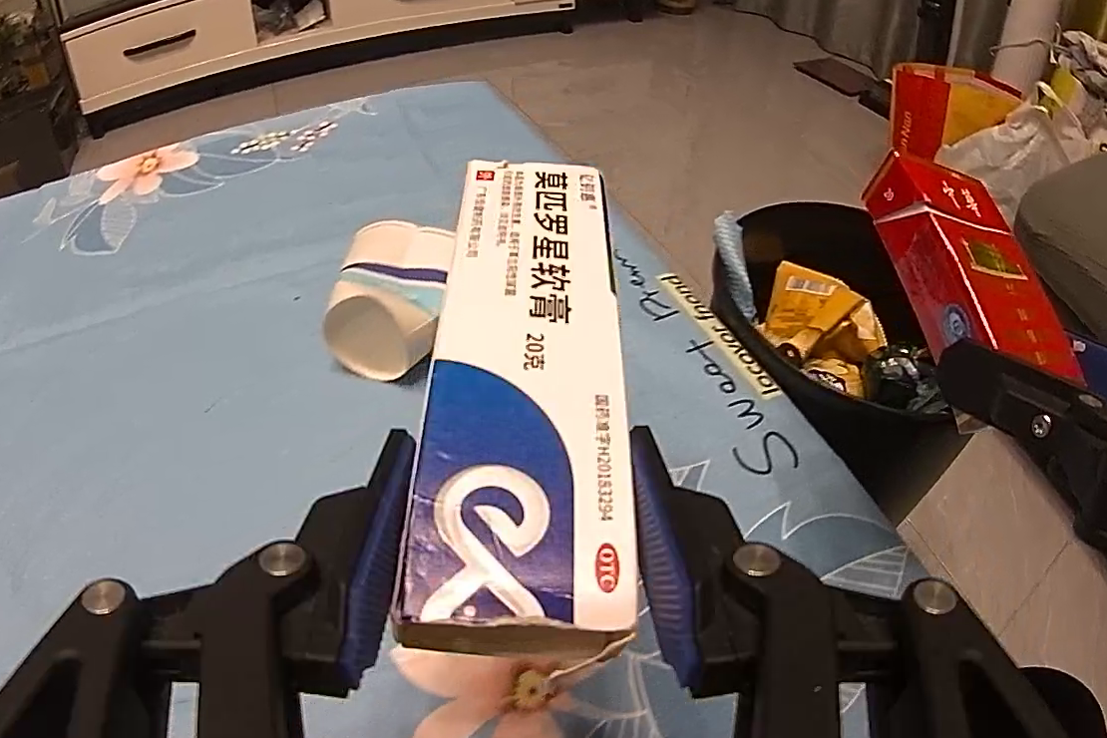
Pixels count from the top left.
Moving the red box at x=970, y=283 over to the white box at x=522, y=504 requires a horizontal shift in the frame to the left.
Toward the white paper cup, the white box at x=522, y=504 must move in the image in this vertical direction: up.
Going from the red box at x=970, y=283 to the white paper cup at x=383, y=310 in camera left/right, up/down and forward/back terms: 192 millimeters to the left, 11 millimeters down and 149 millimeters forward.
